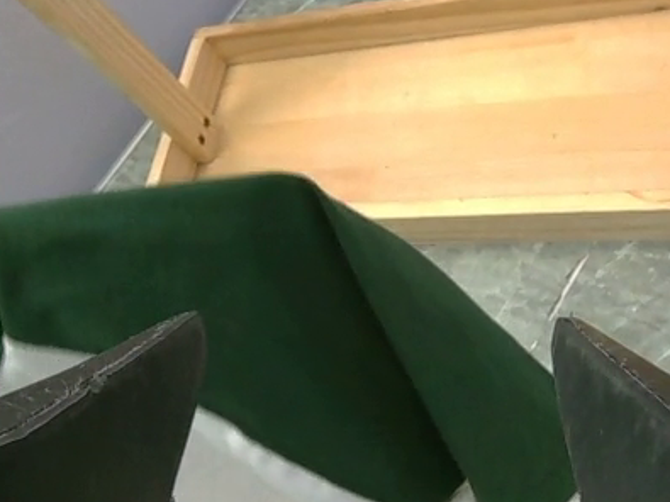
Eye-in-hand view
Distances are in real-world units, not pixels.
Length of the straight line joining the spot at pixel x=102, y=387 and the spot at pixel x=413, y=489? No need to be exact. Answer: 25 cm.
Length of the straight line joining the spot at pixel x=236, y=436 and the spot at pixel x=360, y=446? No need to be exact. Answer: 6 cm.
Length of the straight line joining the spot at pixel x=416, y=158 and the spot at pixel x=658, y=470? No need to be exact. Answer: 53 cm.
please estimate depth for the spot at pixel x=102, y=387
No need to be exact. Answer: 10 cm.
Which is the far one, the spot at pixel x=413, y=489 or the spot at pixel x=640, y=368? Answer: The spot at pixel x=413, y=489.
